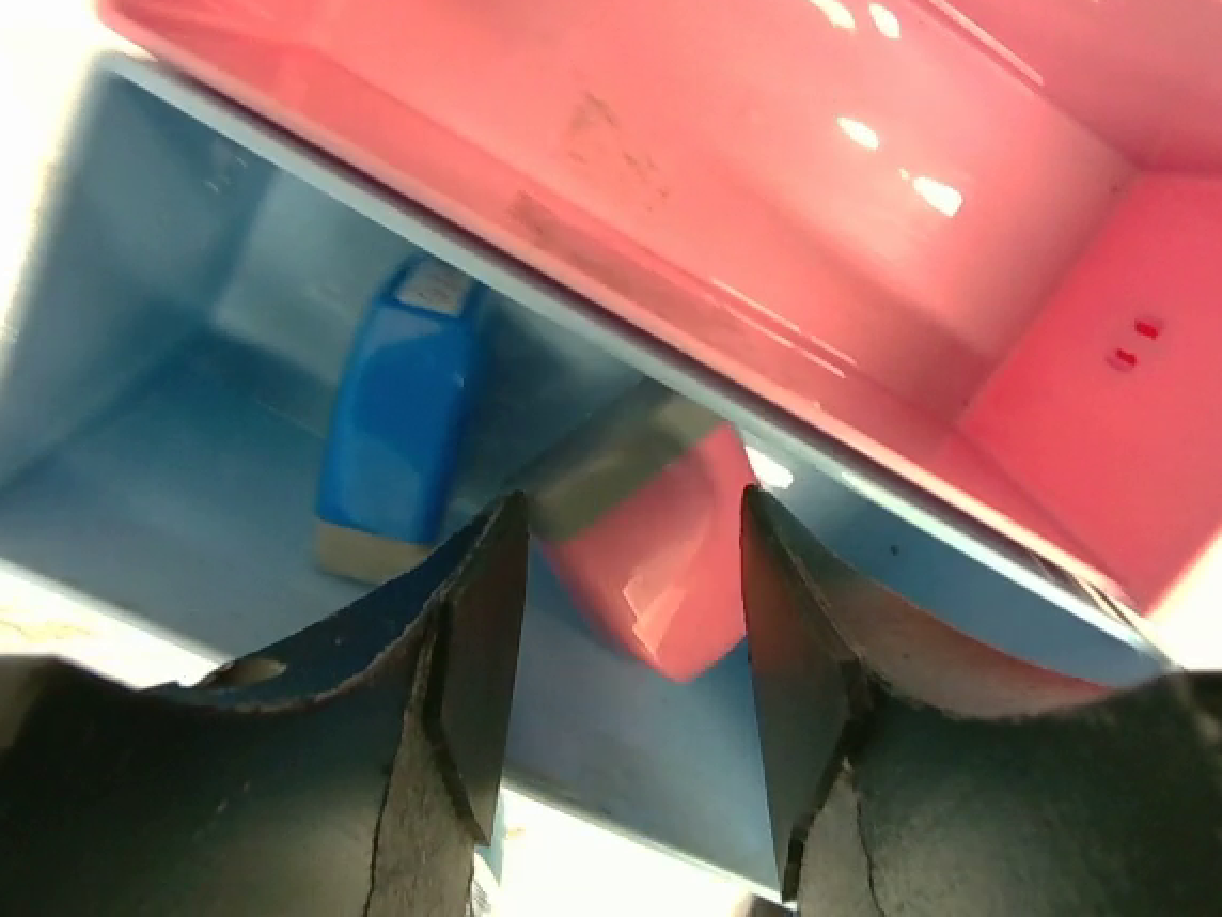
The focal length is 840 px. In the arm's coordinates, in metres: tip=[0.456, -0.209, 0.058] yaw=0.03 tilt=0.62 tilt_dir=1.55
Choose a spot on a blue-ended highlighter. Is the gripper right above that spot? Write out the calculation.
Blue-ended highlighter: pixel (402, 405)
Spot straight below the gripper: (630, 497)
Error right in the image ≈ -0.040 m
Error up in the image ≈ 0.019 m
Image right, in the arm's axes = (cos(yaw), sin(yaw)) = (cos(0.03), sin(0.03)) = (1.000, 0.030)
Image up, in the arm's axes = (-sin(yaw), cos(yaw)) = (-0.030, 1.000)
Move = error right · image right + error up · image up = -0.040 · (1.000, 0.030) + 0.019 · (-0.030, 1.000) = (-0.041, 0.018) m
Goal = tip + move = (0.456, -0.209) + (-0.041, 0.018) = (0.415, -0.191) m
Length of the move = √((-0.041)² + 0.018²) = 0.045 m
Lined up (within 0.02 m)? 0.045 ≥ 0.02, so no
